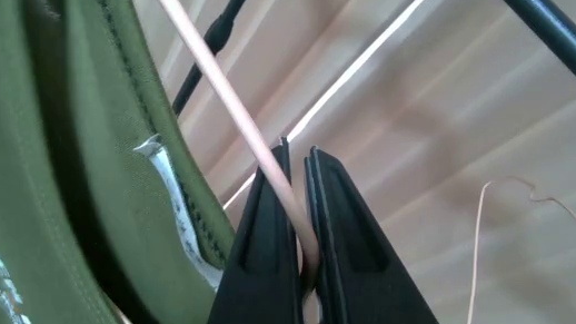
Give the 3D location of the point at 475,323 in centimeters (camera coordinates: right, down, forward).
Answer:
(34.8, 30.0, 66.5)

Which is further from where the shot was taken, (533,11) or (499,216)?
(499,216)

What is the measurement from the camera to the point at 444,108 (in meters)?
0.549

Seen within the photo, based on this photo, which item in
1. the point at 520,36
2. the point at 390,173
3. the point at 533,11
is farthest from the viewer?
the point at 390,173

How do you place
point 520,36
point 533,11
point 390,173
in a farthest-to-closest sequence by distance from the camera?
1. point 390,173
2. point 520,36
3. point 533,11

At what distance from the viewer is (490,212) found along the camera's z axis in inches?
22.48

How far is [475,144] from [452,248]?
20.0 cm

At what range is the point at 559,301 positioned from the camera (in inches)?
22.19

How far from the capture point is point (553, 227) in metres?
0.529

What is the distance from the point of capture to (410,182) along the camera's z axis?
0.628 metres

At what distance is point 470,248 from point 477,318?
6.06 inches

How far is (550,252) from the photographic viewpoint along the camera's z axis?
1.780 ft

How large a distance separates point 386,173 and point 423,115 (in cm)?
12.6

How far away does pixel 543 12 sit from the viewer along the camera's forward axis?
0.276 m

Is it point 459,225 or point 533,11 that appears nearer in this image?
point 533,11

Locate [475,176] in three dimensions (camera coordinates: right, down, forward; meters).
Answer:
(0.288, 0.023, 0.562)

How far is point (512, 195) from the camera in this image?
0.543 meters

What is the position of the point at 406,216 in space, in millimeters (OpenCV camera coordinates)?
(215, 100, 661)

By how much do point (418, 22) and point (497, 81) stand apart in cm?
13.4

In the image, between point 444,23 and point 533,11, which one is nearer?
point 533,11

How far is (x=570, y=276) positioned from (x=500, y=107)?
0.916ft

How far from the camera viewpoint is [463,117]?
540mm

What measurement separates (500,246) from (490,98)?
243 millimetres
